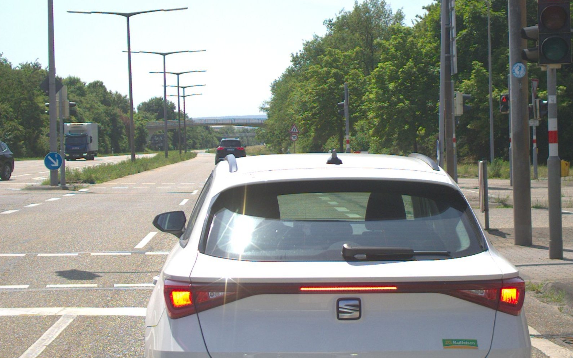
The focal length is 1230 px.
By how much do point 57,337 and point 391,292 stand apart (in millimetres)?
5231

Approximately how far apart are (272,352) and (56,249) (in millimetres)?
12887

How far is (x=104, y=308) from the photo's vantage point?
1119cm

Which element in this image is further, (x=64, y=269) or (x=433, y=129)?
(x=433, y=129)

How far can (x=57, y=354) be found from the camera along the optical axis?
341 inches

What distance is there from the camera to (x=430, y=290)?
474cm

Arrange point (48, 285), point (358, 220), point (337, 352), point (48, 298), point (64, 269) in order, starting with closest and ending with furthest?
1. point (337, 352)
2. point (358, 220)
3. point (48, 298)
4. point (48, 285)
5. point (64, 269)

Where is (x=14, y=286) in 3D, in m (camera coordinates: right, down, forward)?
(-2.84, 1.12, 12.84)

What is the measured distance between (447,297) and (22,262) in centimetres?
1121

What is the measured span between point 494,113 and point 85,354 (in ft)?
170

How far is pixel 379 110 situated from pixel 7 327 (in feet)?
208

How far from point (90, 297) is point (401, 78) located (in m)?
53.9

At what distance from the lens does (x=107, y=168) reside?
50.8 meters

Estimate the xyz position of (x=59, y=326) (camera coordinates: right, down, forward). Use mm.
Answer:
(-1858, 1198, 10059)

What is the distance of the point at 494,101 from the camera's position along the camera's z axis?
59.8 meters

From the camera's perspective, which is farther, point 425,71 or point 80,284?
point 425,71

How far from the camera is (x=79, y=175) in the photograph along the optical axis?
1783 inches

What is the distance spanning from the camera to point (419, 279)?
485cm

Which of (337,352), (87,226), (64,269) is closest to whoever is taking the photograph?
(337,352)

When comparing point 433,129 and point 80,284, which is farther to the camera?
point 433,129

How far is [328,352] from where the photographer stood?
15.6ft

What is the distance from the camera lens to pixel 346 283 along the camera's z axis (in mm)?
4785

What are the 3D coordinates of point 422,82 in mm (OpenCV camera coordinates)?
(7226, -5053, 65306)
